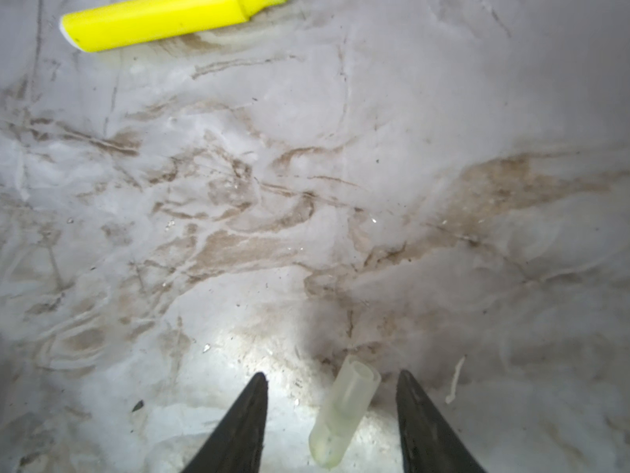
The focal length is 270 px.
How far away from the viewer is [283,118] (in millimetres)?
122

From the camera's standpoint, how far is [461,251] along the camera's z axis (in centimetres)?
10.1

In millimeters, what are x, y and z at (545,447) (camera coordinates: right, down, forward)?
(85, 72, 93)

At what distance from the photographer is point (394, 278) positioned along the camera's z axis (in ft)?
0.35

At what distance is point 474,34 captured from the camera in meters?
0.10

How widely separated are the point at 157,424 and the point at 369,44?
194mm

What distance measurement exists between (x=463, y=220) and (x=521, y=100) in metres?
0.05

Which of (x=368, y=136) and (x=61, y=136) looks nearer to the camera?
(x=368, y=136)

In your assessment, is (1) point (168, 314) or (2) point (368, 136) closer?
(2) point (368, 136)

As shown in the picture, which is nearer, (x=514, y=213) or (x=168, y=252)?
(x=514, y=213)

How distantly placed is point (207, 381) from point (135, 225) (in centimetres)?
8.2

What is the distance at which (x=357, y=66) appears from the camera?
0.373ft

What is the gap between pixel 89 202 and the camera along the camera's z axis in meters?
0.15

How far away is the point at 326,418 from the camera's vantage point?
10.3cm

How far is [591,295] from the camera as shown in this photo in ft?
0.29

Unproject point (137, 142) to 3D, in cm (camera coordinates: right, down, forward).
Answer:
(-9.2, -4.6, 14.4)
